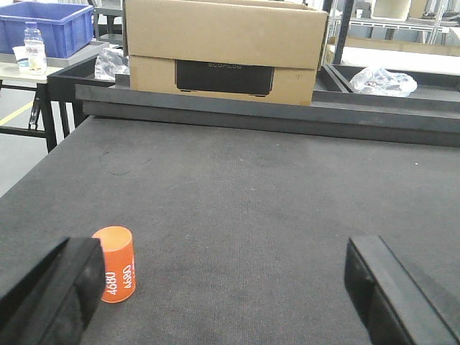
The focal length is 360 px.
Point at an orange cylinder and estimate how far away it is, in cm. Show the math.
Pixel: (116, 238)
Endpoints: (111, 226), (121, 300)
Size in pixels = sqrt((121 - 111)^2 + (300 - 226)^2) = 75 px
Physical size: about 8.7 cm
Distance = focal length * physical size / size in pixels = 360 * 8.7 / 75 = 41.8 cm
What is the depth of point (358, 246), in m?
0.102
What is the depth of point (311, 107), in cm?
85.9
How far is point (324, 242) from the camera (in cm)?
54.2
